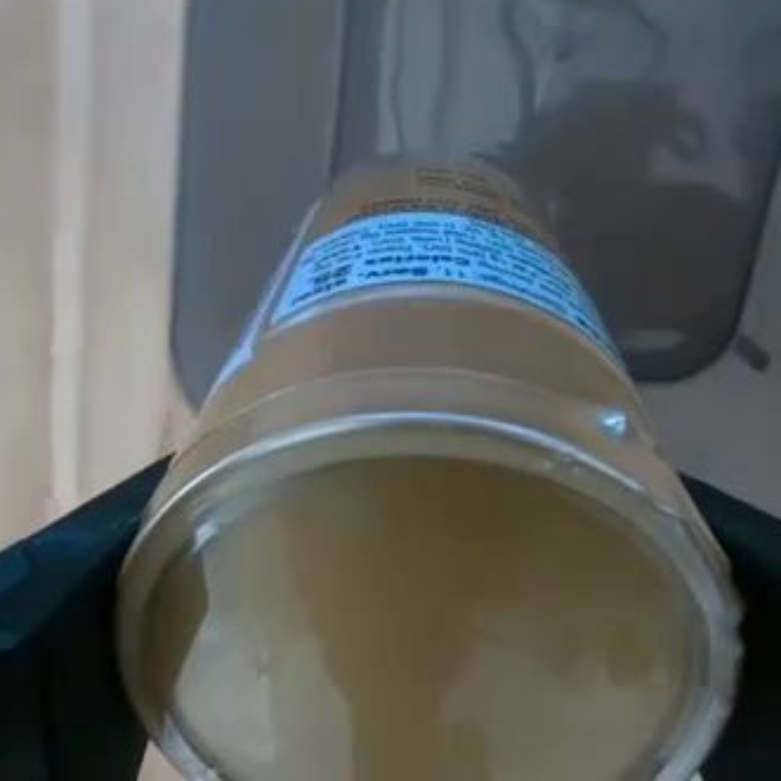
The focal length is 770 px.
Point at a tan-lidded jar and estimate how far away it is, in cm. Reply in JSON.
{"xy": [430, 600], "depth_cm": 7.1}
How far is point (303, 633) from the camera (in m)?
0.074
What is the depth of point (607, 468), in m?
0.065
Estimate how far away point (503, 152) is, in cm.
21.6
